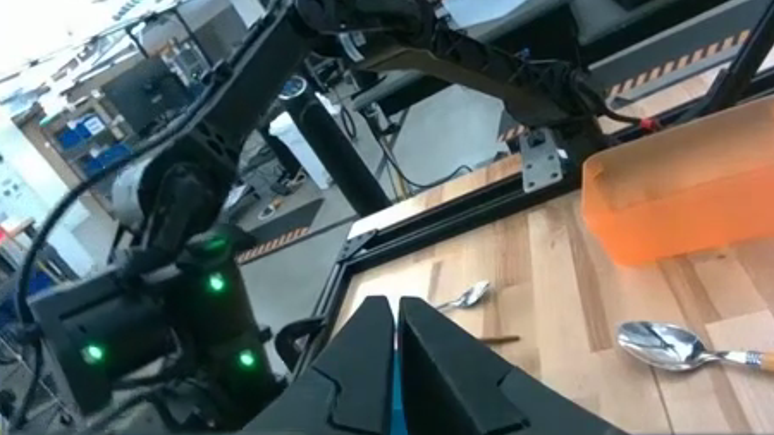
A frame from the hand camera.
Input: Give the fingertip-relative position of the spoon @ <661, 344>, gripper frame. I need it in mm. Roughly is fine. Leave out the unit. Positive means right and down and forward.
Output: [229, 175, 266]
